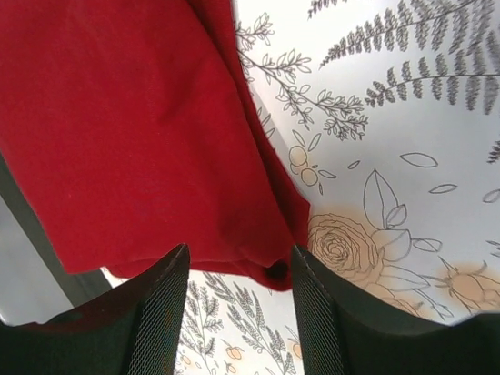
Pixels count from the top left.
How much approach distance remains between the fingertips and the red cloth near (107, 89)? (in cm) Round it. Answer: 7
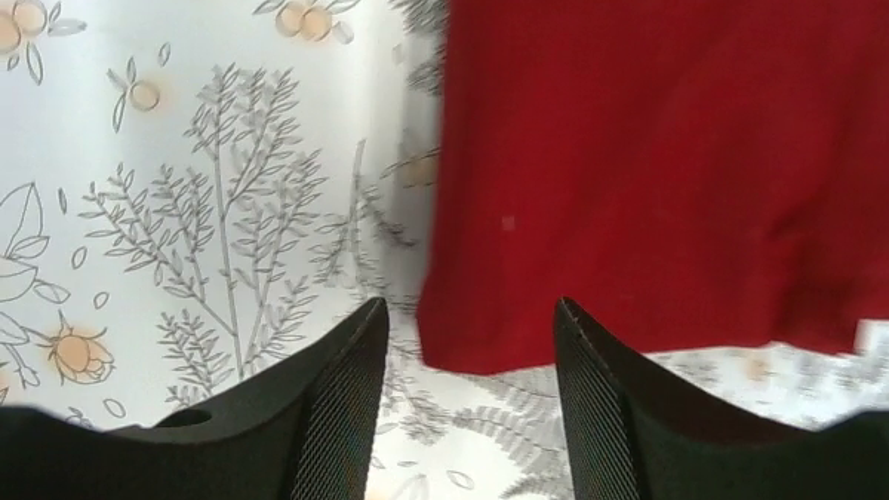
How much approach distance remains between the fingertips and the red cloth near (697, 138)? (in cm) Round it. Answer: 9
